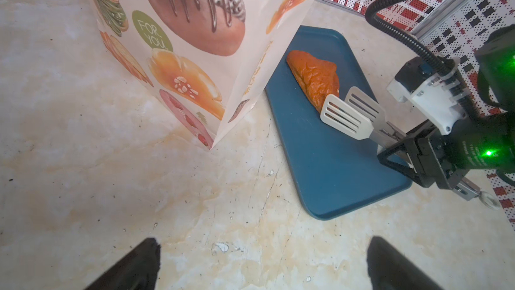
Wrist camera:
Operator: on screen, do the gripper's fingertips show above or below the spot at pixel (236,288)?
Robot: In the picture, the gripper's fingertips are above the spot at pixel (236,288).
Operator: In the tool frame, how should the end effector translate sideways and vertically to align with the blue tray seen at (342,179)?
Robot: Go 14.0 cm right and 15.4 cm down.
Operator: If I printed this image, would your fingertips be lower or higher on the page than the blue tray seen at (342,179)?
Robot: The fingertips are lower in the image.
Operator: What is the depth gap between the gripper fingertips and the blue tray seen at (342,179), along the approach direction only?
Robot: 23.4 cm from the fingertips.
